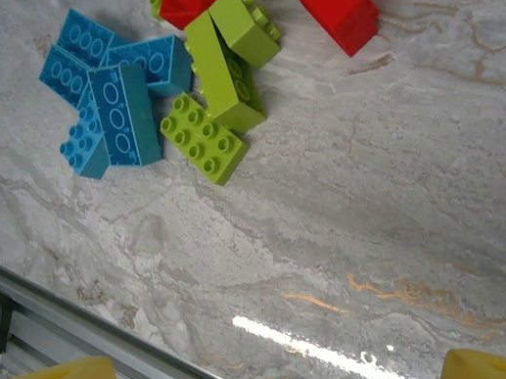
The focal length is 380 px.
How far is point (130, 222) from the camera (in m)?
0.284
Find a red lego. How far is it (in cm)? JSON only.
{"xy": [347, 15], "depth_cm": 18.0}
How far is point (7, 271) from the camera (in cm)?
36.5
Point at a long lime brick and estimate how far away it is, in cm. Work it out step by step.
Pixel: (246, 27)
Endpoints: (226, 43), (265, 11)
Apparent size = √((265 − 226)² + (43 − 11)²) = 50 px
True size ≈ 2.7 cm
Depth = focal length × true size / apparent size = 380 × 2.7 / 50 = 20.5 cm
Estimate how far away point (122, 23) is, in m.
0.300
